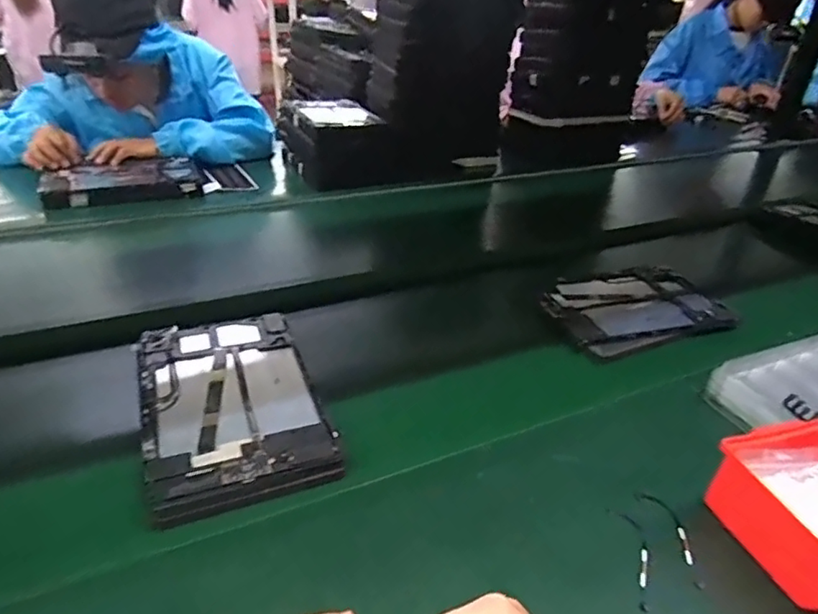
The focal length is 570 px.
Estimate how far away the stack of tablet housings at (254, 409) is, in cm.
54.3
